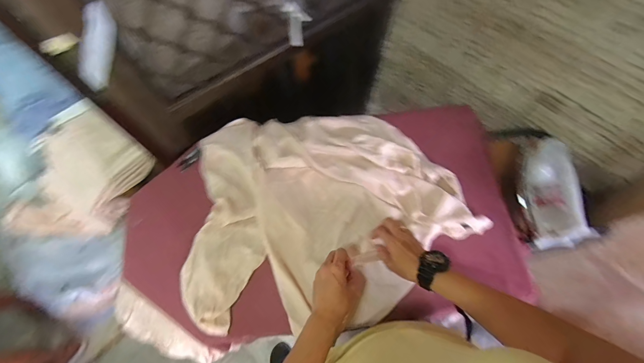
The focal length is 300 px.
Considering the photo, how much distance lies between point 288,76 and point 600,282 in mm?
942

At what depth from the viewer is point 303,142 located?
690 millimetres

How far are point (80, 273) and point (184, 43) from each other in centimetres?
104.0

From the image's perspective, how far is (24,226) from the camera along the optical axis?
1.074 metres

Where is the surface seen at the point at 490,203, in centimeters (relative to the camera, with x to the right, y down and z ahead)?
(36.9, 4.8, 65.0)

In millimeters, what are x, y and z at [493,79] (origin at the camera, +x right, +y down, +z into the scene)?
(433, -258, 750)

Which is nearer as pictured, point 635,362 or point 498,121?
point 635,362

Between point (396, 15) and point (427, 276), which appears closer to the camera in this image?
point (427, 276)

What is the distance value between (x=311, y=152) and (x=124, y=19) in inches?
16.13

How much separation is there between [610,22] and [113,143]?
1391 mm

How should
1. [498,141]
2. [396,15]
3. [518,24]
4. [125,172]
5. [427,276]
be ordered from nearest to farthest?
[427,276], [518,24], [498,141], [396,15], [125,172]

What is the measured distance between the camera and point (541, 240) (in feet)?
2.085

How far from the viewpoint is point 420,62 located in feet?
2.912

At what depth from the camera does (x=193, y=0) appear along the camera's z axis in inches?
19.82

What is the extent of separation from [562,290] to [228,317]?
90.4cm

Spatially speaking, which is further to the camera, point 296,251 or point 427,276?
point 296,251

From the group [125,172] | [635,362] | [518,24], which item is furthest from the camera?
[125,172]

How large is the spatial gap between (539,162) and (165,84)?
78.5 centimetres

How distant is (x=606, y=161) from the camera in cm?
67.2

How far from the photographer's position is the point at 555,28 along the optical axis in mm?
582

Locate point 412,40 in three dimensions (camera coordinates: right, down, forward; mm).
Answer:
(261, -407, 854)

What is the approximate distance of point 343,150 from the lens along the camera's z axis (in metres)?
0.680

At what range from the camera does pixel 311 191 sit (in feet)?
2.180
